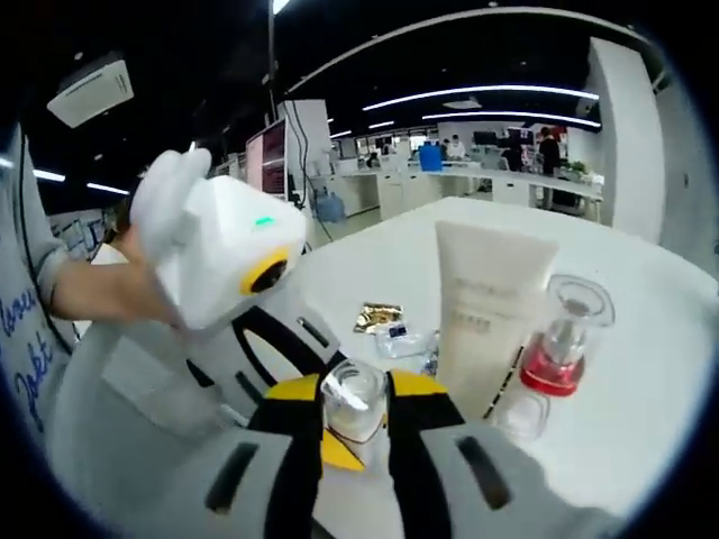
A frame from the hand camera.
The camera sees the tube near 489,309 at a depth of 0.098 m.
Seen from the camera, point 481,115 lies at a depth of 3.861 m.
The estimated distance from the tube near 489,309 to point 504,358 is 0.032 m.
